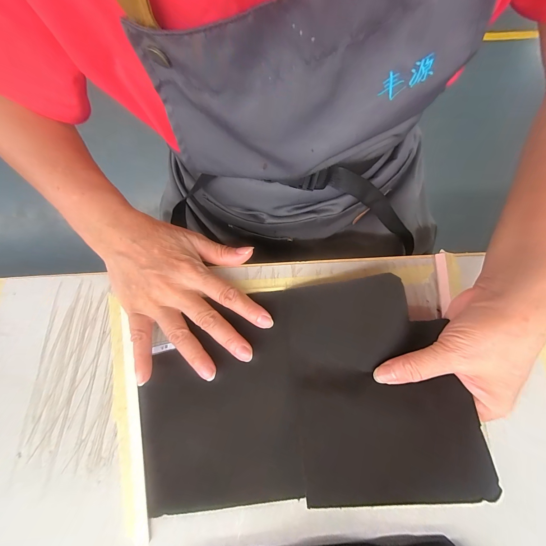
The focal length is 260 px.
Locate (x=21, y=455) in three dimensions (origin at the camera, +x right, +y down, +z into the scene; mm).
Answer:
(-212, 154, 221)

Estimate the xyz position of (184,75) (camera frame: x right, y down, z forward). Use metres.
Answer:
(-0.059, -0.130, 0.172)

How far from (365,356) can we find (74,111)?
346 millimetres

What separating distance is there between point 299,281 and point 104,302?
19.7 cm

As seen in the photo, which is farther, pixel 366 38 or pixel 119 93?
pixel 119 93

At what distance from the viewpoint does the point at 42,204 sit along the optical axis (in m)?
1.319

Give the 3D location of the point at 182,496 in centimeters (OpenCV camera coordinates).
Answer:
(-7.4, 18.2, 21.3)

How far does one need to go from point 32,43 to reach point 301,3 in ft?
0.680

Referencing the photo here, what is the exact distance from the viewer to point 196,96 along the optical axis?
0.605ft

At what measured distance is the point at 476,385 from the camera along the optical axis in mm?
187

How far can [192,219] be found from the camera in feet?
1.289

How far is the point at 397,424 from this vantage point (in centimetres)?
20.1

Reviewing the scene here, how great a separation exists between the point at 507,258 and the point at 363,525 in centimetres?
23.5

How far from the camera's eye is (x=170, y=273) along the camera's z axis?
233 millimetres

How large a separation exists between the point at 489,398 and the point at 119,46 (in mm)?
356

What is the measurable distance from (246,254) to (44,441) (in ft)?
0.782

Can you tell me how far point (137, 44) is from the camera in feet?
0.537

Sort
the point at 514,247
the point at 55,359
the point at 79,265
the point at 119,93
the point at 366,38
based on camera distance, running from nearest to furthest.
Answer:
the point at 366,38, the point at 514,247, the point at 119,93, the point at 55,359, the point at 79,265

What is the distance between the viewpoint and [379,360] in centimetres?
22.7

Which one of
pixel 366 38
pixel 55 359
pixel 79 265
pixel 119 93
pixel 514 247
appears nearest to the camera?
pixel 366 38

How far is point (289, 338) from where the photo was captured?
0.251m

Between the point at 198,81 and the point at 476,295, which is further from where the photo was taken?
the point at 476,295

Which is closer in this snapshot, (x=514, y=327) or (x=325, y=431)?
(x=514, y=327)
